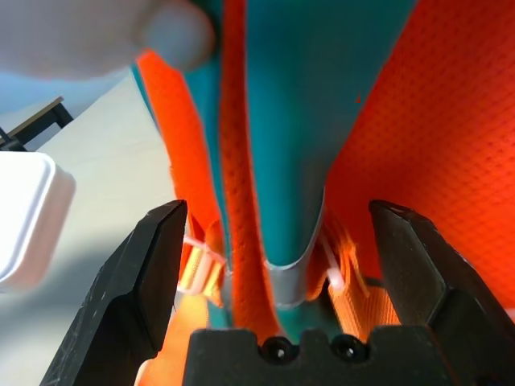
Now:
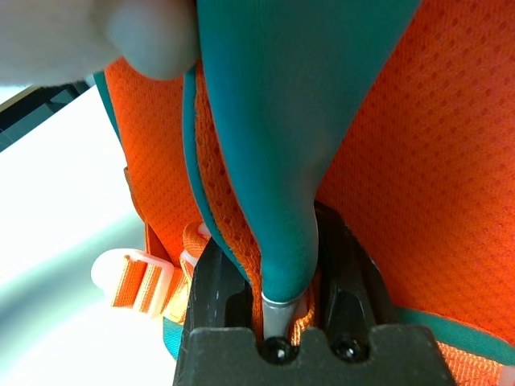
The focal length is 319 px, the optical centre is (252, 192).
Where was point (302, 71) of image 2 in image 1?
moved
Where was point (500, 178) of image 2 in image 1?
out of view
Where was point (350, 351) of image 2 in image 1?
on the gripper
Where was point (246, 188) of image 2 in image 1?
moved
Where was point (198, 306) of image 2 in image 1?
on the gripper
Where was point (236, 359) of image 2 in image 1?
on the gripper
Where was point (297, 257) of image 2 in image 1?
moved
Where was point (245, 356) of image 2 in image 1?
on the gripper
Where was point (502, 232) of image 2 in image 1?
out of view
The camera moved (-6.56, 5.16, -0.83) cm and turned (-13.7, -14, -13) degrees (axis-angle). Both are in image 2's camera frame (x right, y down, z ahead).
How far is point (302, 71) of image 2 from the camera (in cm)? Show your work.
Match in image 1: it moved, so can't triangulate
Depth ~ 6.3 cm
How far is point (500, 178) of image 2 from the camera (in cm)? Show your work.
Match in image 1: out of view, so can't triangulate
Depth ~ 9.5 cm
